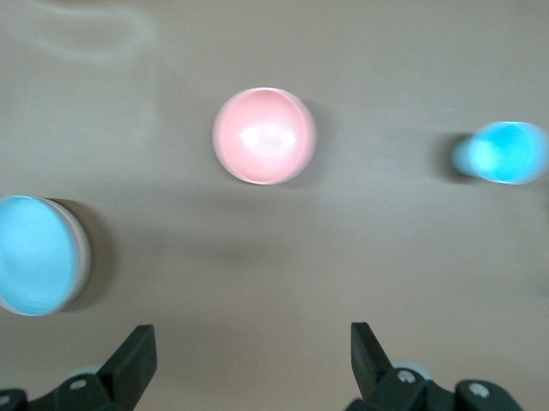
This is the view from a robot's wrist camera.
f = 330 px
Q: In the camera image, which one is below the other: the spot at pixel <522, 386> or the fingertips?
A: The spot at pixel <522, 386>.
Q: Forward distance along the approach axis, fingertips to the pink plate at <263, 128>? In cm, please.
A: 36.0 cm.
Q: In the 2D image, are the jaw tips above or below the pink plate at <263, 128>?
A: Below.
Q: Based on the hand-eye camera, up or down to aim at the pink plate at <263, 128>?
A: Up.
